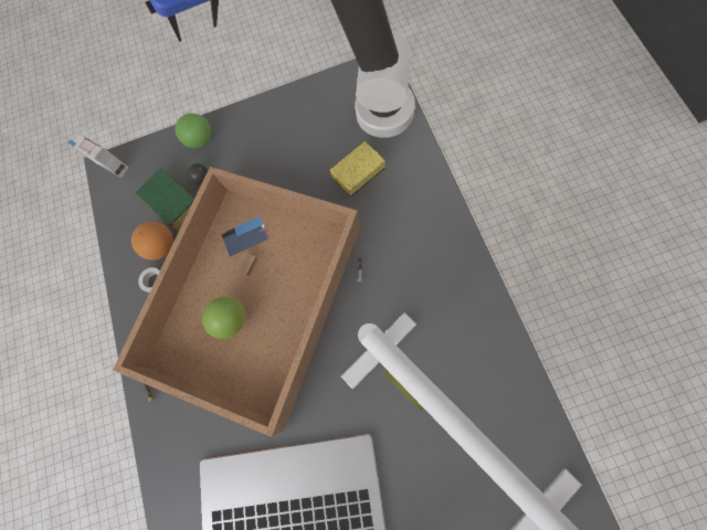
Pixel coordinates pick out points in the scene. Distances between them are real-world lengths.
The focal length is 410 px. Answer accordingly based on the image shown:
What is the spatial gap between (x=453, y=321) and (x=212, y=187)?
1.707 ft

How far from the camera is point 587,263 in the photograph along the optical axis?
1462mm

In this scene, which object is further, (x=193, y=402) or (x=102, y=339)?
(x=102, y=339)

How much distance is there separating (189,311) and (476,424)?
0.56 metres

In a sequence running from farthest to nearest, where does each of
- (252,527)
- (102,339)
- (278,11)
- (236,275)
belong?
1. (278,11)
2. (102,339)
3. (236,275)
4. (252,527)

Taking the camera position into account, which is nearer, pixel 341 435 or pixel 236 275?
pixel 341 435

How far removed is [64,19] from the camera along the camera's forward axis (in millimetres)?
2034

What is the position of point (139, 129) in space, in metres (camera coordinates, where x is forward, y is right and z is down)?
(1.811, -0.948, -0.600)

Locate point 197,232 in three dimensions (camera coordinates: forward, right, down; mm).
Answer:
(787, -301, -63)

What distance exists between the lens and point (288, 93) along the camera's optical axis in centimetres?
89.6

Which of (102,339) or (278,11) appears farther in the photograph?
(278,11)

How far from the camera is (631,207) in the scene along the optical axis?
1.50 meters

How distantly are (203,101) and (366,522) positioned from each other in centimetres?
177.1

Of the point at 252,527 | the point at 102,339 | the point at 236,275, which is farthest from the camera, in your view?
the point at 102,339

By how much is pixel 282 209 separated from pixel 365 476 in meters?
0.51

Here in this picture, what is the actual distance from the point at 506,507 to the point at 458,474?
85 millimetres

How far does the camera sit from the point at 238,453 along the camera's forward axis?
2.308 ft

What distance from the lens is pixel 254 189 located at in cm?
77.9

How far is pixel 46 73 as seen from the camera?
6.404 feet

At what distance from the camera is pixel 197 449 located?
28.25 inches

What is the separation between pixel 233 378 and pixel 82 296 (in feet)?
4.06

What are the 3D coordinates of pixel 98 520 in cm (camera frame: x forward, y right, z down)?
(139.8, -87.2, 87.5)

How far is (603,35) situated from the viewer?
1701 millimetres
